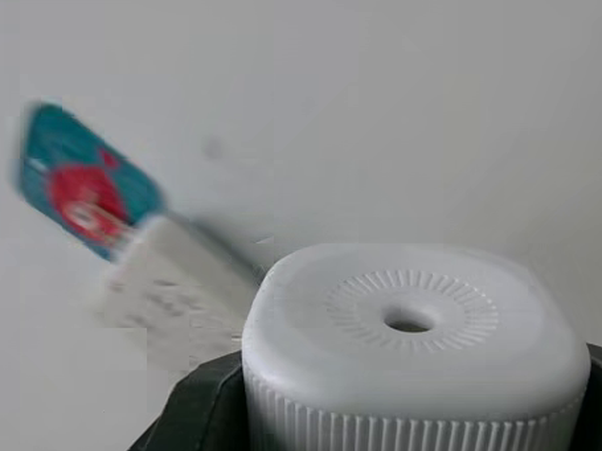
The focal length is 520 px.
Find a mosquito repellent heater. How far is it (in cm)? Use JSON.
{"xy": [414, 400], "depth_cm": 6.8}
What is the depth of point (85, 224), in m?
0.278
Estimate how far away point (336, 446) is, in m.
0.071
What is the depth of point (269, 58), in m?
0.197
